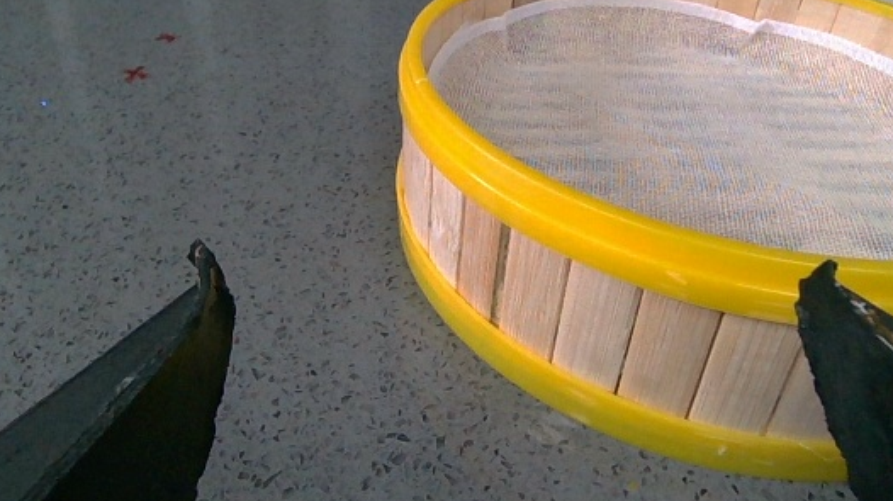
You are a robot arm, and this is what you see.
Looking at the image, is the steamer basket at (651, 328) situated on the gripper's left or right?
right
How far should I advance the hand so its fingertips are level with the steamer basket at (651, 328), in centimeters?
4.0 cm
